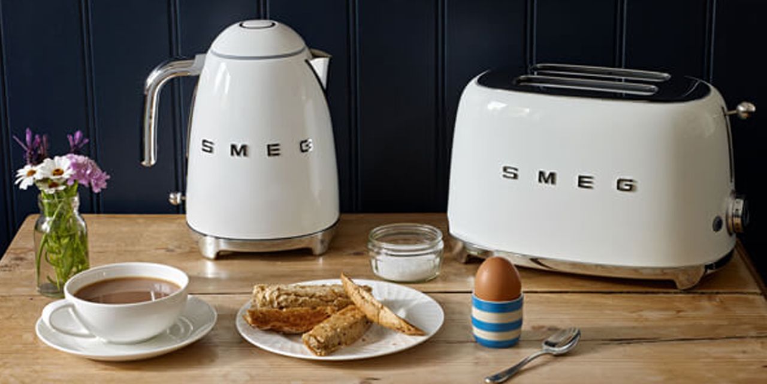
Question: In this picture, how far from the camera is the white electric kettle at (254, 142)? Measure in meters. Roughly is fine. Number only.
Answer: 1.78

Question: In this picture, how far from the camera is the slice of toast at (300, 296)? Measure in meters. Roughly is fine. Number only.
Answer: 1.66

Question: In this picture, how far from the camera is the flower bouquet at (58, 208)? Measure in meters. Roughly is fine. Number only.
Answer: 1.72

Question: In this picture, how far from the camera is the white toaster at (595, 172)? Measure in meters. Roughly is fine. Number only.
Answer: 1.70

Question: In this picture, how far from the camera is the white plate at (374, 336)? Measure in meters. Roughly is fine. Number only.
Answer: 1.62

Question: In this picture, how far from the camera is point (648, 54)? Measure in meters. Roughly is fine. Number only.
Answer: 1.93

